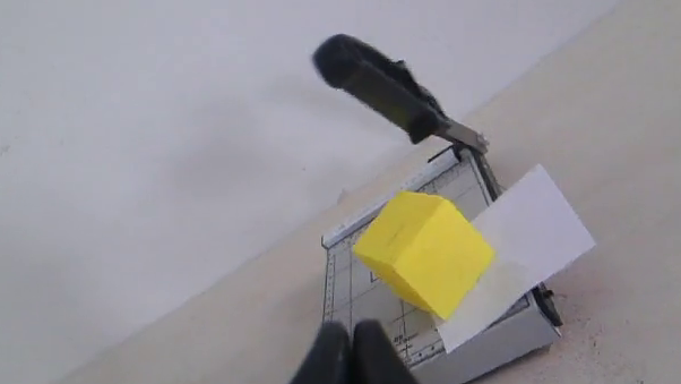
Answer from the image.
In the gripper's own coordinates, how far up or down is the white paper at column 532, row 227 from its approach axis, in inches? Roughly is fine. It's 3 in down.
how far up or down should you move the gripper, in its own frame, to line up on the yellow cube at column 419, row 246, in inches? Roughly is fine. You'd move 3 in down.
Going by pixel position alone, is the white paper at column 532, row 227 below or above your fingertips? In the picture, the white paper at column 532, row 227 is above the fingertips.
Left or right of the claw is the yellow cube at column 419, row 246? Right, judging by the image.
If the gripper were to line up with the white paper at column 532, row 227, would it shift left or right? It's right for the white paper at column 532, row 227.
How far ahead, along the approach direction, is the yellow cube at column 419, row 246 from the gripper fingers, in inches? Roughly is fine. That'd be 9 in.
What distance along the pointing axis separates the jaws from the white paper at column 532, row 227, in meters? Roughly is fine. Approximately 0.26 m.
